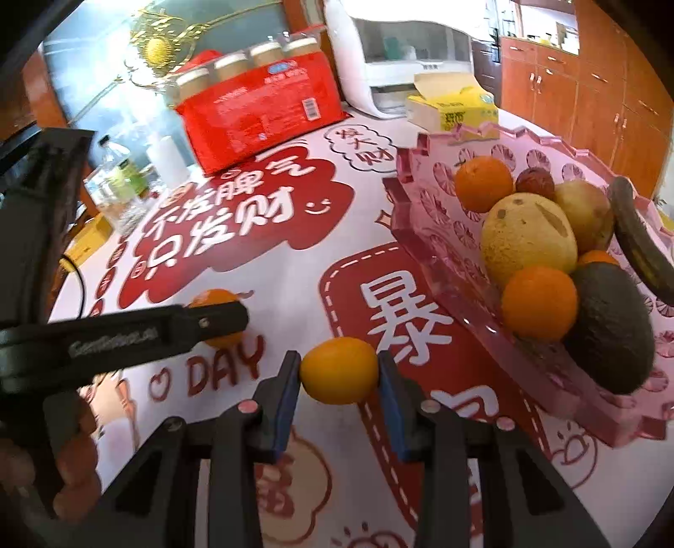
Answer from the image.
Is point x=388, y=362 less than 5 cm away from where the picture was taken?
no
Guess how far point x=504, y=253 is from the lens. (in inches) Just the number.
4.5
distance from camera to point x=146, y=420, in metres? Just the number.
0.143
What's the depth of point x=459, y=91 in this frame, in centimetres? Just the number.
28.7
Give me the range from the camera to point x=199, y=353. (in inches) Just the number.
6.8
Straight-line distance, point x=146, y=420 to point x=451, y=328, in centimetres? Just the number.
23.7
